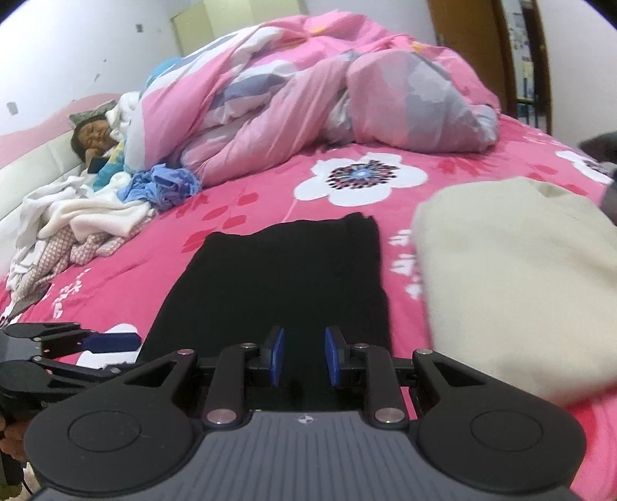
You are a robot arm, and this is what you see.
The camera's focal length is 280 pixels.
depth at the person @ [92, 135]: 33.7in
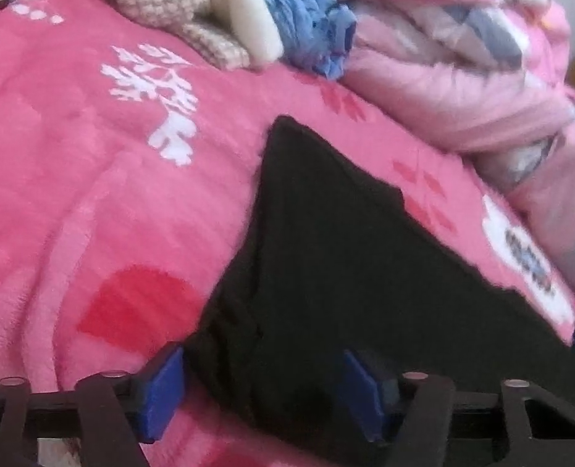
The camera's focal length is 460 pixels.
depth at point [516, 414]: 3.1in
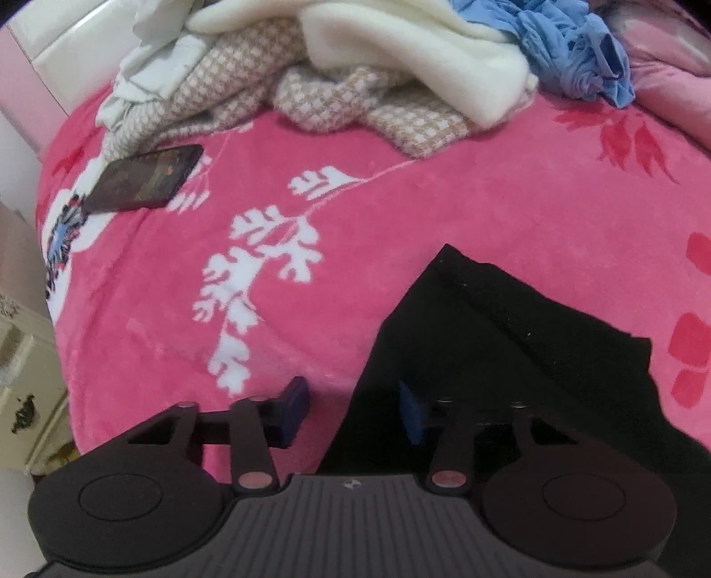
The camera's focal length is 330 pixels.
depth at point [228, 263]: 8.0in
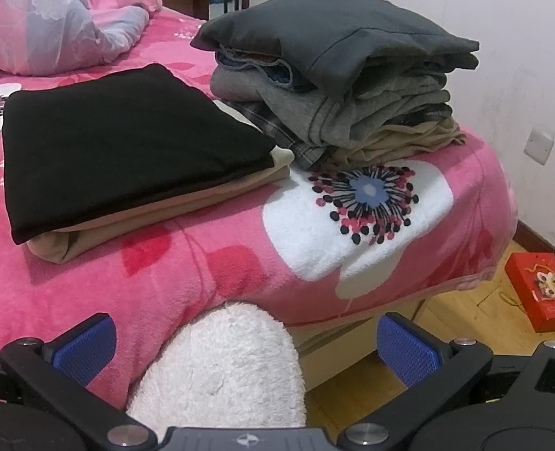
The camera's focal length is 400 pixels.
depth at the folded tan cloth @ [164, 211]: 13.0in
